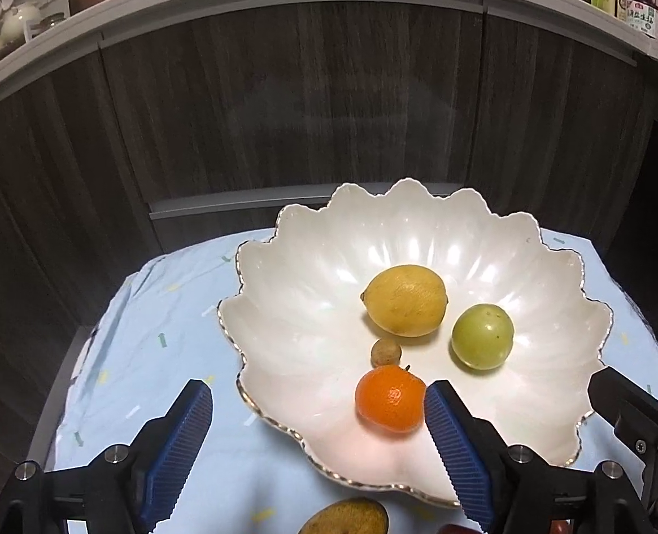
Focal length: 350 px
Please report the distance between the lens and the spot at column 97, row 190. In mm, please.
550mm.

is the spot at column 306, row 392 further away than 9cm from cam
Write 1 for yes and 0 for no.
1

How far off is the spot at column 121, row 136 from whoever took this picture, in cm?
49.2cm.

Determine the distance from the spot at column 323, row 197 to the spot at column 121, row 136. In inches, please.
14.7in.

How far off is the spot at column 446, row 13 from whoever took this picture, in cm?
39.0cm.

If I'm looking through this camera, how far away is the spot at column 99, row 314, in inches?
30.5in.

